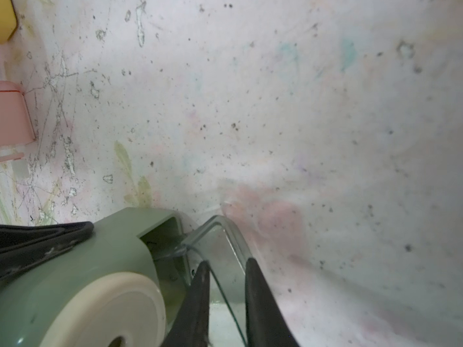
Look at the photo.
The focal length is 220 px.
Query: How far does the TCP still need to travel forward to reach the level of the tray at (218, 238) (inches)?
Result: 1.0 inches
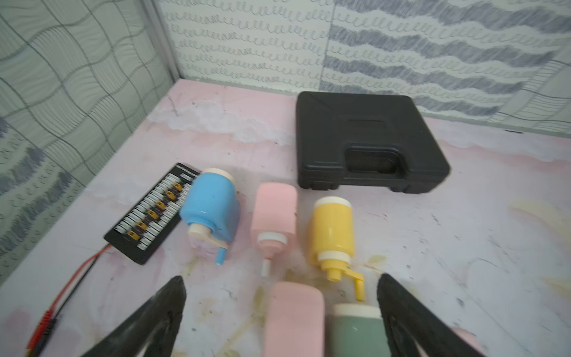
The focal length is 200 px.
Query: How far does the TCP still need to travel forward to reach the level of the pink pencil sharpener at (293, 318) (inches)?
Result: 1.7 inches
